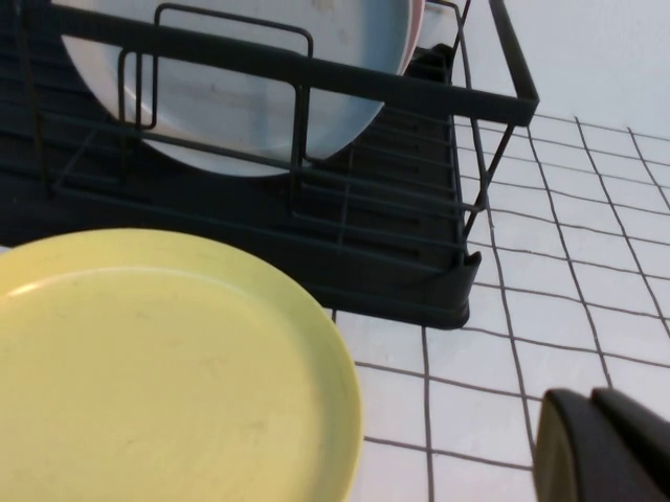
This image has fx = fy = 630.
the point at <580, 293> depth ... 39.1 centimetres
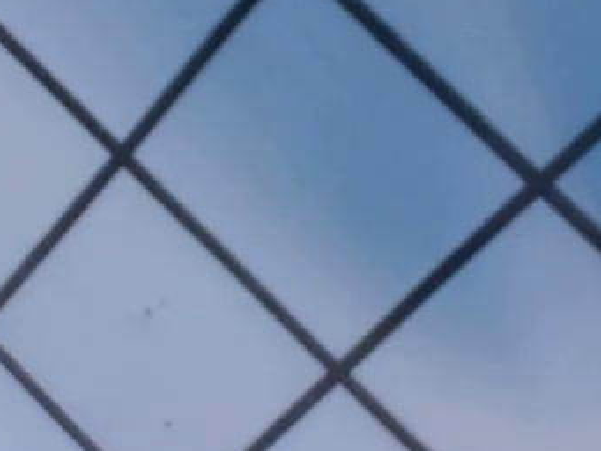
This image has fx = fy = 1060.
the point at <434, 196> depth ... 18.5 centimetres
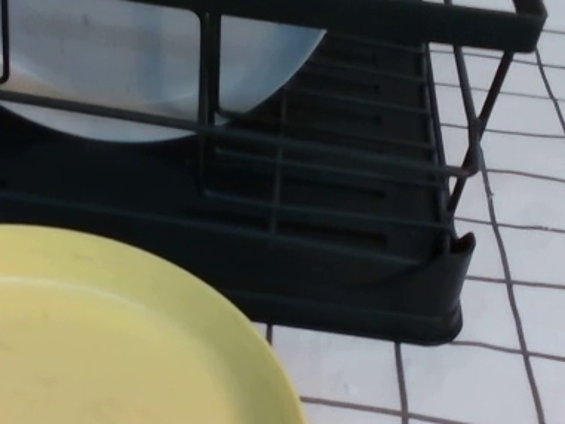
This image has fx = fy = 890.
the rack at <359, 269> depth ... 34.8 centimetres
